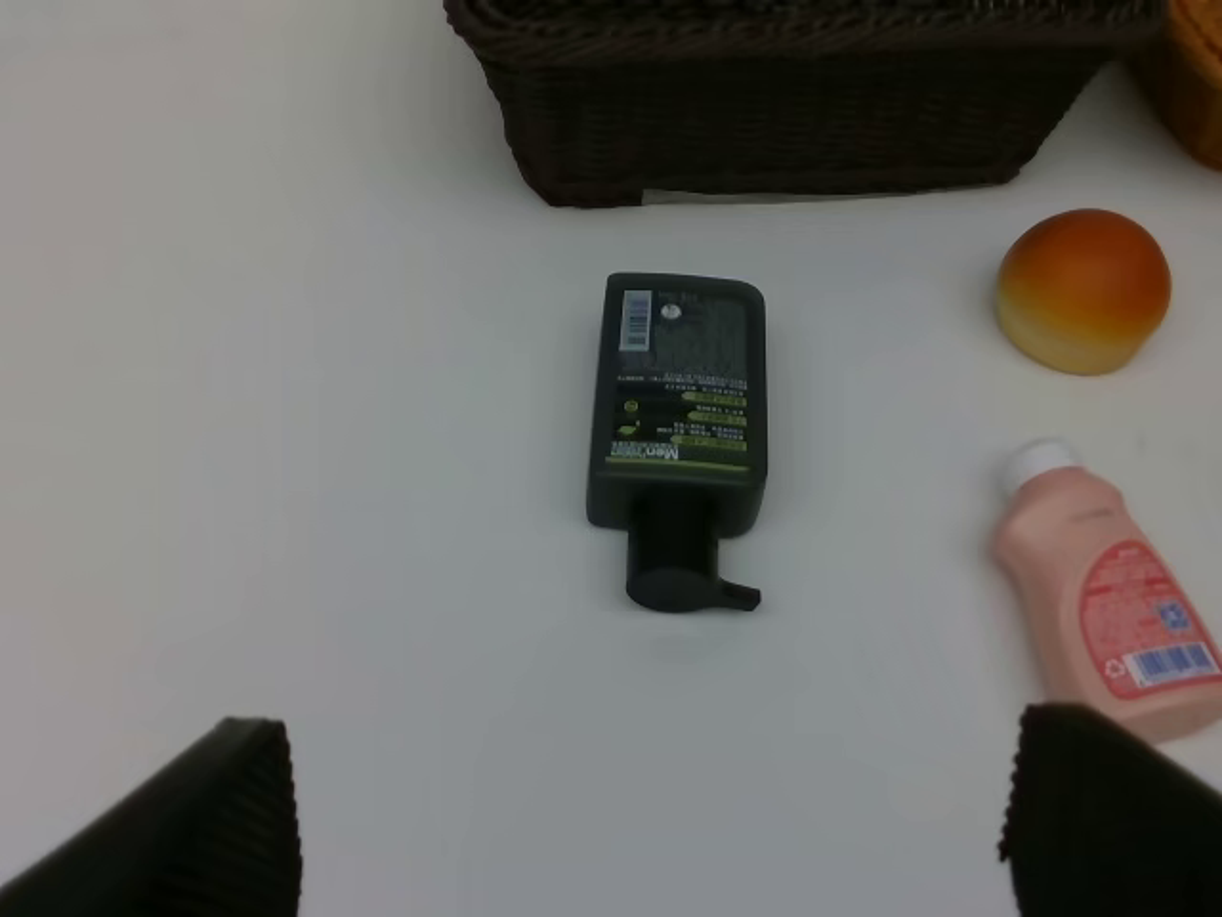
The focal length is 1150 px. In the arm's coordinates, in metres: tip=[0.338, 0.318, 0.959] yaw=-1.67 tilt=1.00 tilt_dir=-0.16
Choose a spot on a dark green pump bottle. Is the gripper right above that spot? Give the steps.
Dark green pump bottle: pixel (678, 405)
Where the gripper would land: below the picture
Error right in the picture ~ 0.040 m
Error up in the picture ~ 0.209 m
Picture right, in the arm's axes = (cos(yaw), sin(yaw)) = (cos(-1.67), sin(-1.67)) = (-0.099, -0.995)
Picture up, in the arm's axes = (-sin(yaw), cos(yaw)) = (0.995, -0.099)
Move = error right * picture right + error up * picture up = 0.040 * (-0.099, -0.995) + 0.209 * (0.995, -0.099) = (0.204, -0.060) m
New position = tip + move = (0.338, 0.318) + (0.204, -0.060) = (0.542, 0.258) m
Length of the move = sqrt(0.204**2 + (-0.060)**2) = 0.213 m
Lined up (within 0.02 m)? 0.213 >= 0.02, so no
